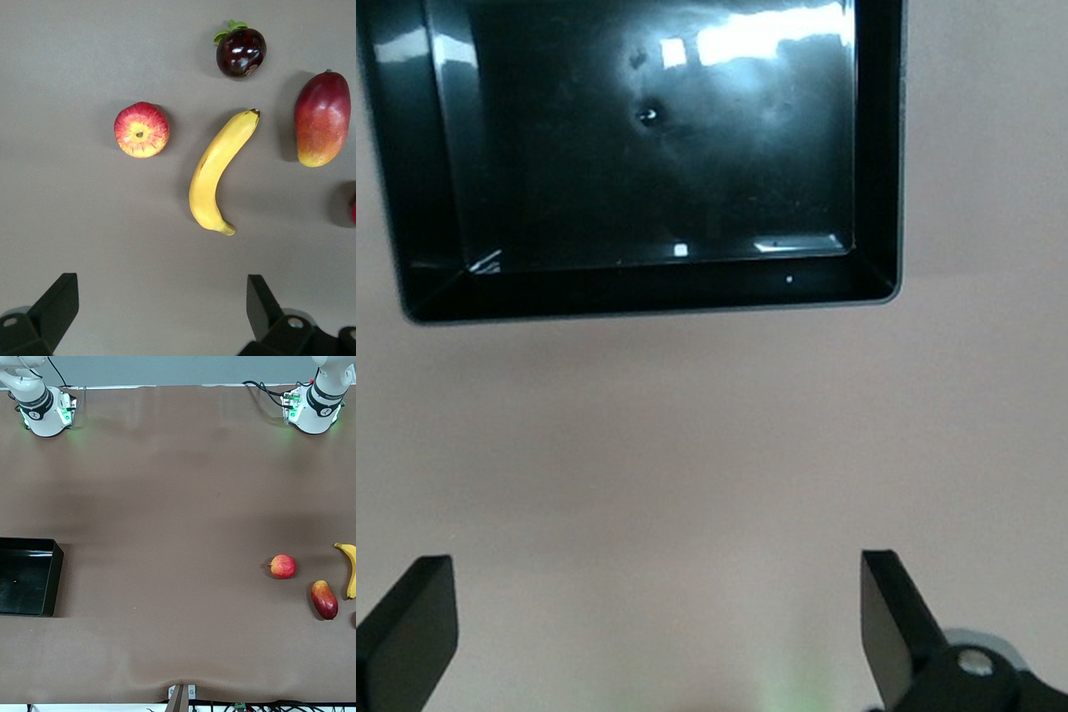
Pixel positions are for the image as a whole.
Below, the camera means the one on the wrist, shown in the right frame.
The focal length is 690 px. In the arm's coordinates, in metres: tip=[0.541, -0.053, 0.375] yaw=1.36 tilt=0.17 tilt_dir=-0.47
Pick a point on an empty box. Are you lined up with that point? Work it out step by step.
Empty box: at (878, 97)
Where the gripper would land: (705, 252)
Gap right in the image ~ 0.116 m
Gap up in the image ~ 0.113 m
Image right, in the arm's axes = (cos(yaw), sin(yaw)) = (cos(1.36), sin(1.36)) = (0.209, 0.978)
Image up, in the arm's axes = (-sin(yaw), cos(yaw)) = (-0.978, 0.209)
Move = gap right * image right + gap up * image up = 0.116 * (0.209, 0.978) + 0.113 * (-0.978, 0.209) = (-0.086, 0.137) m
Target = tip + move = (0.541, -0.053) + (-0.086, 0.137) = (0.455, 0.084) m
Length of the move = sqrt((-0.086)**2 + 0.137**2) = 0.162 m
Lined up (within 0.02 m)? 0.162 >= 0.02, so no
